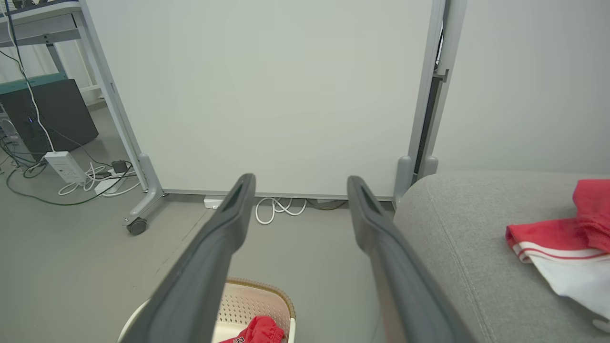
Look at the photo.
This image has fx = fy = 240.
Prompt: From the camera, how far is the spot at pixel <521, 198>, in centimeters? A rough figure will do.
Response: 35 centimeters.

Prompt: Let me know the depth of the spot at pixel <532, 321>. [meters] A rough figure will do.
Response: 0.20 meters.

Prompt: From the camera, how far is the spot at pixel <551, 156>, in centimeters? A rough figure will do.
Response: 68 centimeters.

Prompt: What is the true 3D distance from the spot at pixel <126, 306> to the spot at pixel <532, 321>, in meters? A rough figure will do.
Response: 0.83 meters.

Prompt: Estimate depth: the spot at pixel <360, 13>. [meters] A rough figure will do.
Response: 0.57 meters.

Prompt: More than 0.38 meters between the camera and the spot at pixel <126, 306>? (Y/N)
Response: Y.

